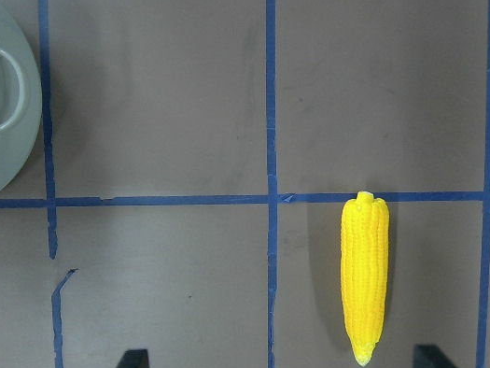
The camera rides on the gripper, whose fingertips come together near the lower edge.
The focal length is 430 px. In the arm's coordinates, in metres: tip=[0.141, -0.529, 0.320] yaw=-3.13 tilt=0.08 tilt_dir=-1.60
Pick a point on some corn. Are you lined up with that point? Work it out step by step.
Corn: at (366, 216)
Spot straight below the gripper: (259, 245)
Error right in the image ≈ 0.106 m
Error up in the image ≈ 0.034 m
Image right, in the arm's axes = (cos(yaw), sin(yaw)) = (cos(-3.13), sin(-3.13)) = (-1.000, -0.012)
Image up, in the arm's axes = (-sin(yaw), cos(yaw)) = (0.012, -1.000)
Move = error right · image right + error up · image up = 0.106 · (-1.000, -0.012) + 0.034 · (0.012, -1.000) = (-0.106, -0.035) m
Goal = tip + move = (0.141, -0.529) + (-0.106, -0.035) = (0.035, -0.564) m
Distance to move = √((-0.106)² + (-0.035)²) = 0.112 m
Lined up (within 0.02 m)? 0.112 ≥ 0.02, so no
